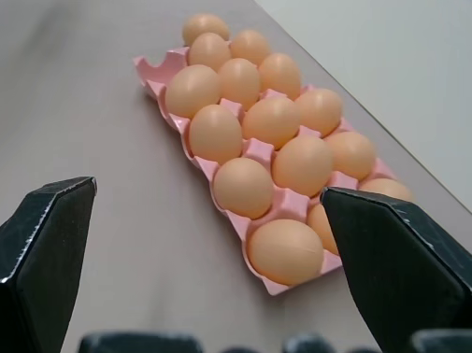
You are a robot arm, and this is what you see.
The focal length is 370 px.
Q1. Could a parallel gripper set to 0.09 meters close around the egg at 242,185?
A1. Yes.

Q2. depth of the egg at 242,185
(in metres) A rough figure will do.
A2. 0.23 meters.

